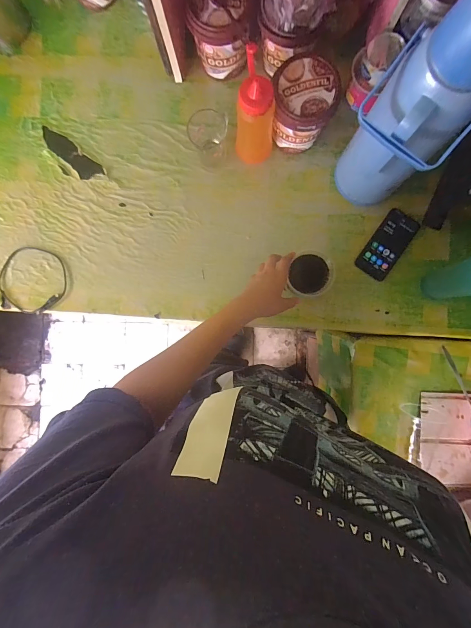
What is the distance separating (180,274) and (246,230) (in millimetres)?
183

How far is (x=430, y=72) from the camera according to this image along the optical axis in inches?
14.54

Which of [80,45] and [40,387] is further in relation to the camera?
[40,387]

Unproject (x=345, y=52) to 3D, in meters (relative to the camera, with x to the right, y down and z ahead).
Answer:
(0.242, -0.574, 0.659)

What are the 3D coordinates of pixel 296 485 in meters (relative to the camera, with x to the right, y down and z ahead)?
(0.038, 0.108, 0.188)

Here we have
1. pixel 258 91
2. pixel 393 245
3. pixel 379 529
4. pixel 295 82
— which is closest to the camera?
pixel 379 529

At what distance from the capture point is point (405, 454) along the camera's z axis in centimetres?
65.9

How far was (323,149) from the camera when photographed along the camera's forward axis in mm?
678

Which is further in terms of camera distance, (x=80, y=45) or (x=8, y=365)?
(x=8, y=365)

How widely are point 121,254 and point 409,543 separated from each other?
68.9 centimetres

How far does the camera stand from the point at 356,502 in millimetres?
190

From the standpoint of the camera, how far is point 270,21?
0.56 meters

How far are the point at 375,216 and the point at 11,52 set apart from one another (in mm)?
939

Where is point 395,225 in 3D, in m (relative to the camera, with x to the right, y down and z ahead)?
(0.356, -0.196, 0.664)

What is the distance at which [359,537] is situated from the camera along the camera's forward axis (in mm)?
172

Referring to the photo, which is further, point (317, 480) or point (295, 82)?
point (295, 82)

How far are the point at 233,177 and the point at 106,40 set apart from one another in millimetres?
445

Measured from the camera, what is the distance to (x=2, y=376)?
148.4 cm

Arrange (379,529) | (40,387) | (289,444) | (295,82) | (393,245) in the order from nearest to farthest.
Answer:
1. (379,529)
2. (289,444)
3. (295,82)
4. (393,245)
5. (40,387)

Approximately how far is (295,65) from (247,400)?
62.3 cm

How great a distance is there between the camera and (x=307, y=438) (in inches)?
9.10

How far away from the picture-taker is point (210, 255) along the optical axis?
683 mm

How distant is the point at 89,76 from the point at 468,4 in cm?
74.8
